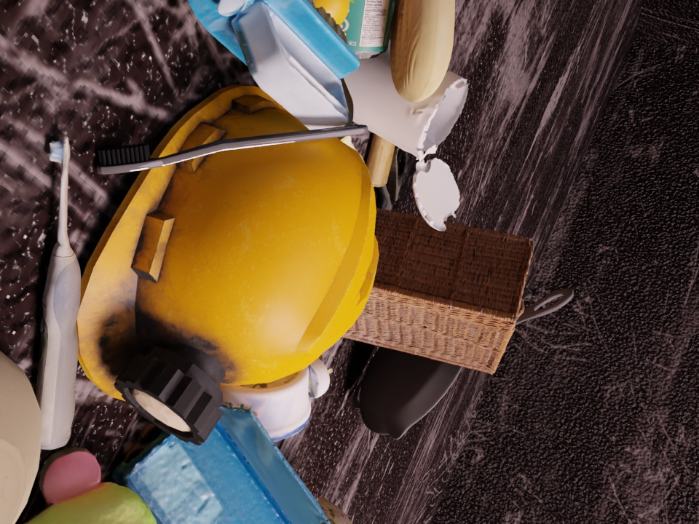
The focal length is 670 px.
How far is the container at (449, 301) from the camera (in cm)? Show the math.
Opposite edges: (377, 272), (523, 308)
Physical span ~ 16.4 cm
Span in pixels = sqrt((523 - 377)**2 + (308 - 272)**2) = 150 px
Distance = focal length * physical span / span in pixels = 670 * 16.4 / 150 = 73.3 cm
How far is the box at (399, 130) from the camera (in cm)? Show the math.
Opposite edges: (360, 60), (459, 200)
Physical span ~ 15.5 cm
Span in pixels = sqrt((459 - 360)**2 + (200 - 60)**2) = 171 px
Distance = focal length * physical span / span in pixels = 670 * 15.5 / 171 = 60.7 cm
